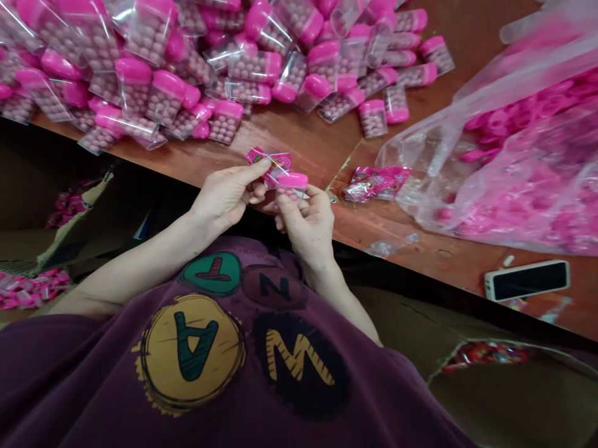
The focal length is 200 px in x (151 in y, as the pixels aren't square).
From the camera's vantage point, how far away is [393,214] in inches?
16.39

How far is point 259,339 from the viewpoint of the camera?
172 millimetres

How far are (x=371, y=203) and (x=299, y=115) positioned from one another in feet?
0.77

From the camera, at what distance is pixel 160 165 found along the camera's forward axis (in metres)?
0.26

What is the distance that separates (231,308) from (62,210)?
2.506 feet

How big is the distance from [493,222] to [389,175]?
0.23 meters

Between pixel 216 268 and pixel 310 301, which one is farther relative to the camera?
pixel 310 301

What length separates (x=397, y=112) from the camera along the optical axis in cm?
37.4

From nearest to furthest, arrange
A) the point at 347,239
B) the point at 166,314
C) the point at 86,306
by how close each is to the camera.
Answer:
1. the point at 166,314
2. the point at 86,306
3. the point at 347,239

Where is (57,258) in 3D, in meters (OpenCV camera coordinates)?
(-0.492, 0.097, 0.294)

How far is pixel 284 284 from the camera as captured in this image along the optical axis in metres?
0.28

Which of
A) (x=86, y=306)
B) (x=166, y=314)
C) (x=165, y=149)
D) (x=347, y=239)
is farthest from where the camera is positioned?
(x=347, y=239)

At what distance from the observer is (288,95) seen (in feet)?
0.95

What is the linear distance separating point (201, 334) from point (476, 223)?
1.612 feet

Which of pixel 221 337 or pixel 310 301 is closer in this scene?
pixel 221 337

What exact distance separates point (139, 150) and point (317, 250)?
325 millimetres

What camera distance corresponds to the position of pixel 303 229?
252 millimetres

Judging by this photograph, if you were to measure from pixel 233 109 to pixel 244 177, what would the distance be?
0.15 meters

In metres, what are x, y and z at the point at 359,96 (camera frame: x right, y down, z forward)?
(0.091, -0.266, 0.340)

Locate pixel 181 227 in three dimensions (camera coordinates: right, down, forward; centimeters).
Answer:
(-13.5, 0.5, 20.3)

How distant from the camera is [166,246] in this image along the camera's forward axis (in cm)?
20.4

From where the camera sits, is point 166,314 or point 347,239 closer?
point 166,314

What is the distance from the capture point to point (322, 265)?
270 mm
